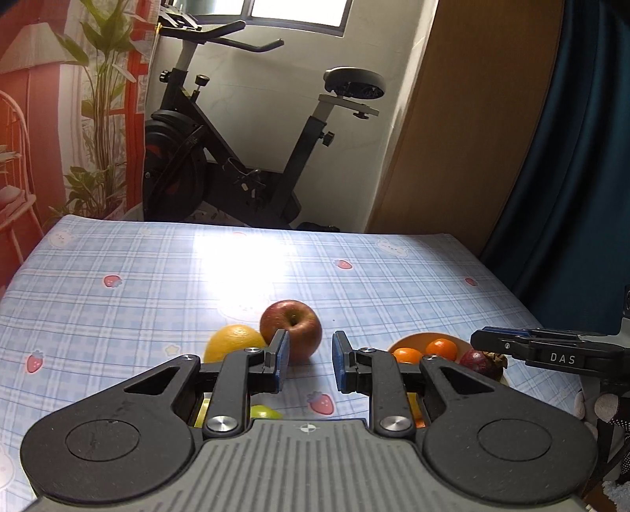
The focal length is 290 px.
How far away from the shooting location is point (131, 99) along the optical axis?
745 millimetres

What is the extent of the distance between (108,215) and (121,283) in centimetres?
72.1

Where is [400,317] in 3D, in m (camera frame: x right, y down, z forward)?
(0.120, 0.085, 0.390)

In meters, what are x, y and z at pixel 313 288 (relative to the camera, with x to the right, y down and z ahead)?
(-0.003, 0.045, 0.402)

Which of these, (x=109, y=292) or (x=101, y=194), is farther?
(x=101, y=194)

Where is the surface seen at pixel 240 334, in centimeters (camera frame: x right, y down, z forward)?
(-6.5, 6.8, 24.4)

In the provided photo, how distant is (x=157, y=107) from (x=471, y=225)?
121.7 centimetres

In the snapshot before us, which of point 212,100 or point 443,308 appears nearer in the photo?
point 443,308

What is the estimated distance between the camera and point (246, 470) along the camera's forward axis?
0.043 meters

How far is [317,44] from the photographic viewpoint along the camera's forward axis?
0.972 metres

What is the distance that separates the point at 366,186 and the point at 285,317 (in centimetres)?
107.9

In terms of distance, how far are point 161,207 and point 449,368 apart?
1.282 metres

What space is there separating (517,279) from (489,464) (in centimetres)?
73.2

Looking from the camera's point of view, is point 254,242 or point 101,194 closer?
point 254,242

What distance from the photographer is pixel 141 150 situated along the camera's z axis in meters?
0.902

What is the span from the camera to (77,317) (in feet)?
0.827

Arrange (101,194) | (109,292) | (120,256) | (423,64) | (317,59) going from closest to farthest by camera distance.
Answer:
(109,292)
(120,256)
(423,64)
(101,194)
(317,59)

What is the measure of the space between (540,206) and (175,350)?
0.762 metres

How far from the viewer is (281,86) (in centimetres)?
109.2

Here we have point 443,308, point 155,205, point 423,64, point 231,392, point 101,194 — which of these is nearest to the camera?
point 231,392

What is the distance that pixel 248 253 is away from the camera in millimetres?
437

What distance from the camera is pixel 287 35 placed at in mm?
957

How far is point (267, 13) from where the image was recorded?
3.422ft
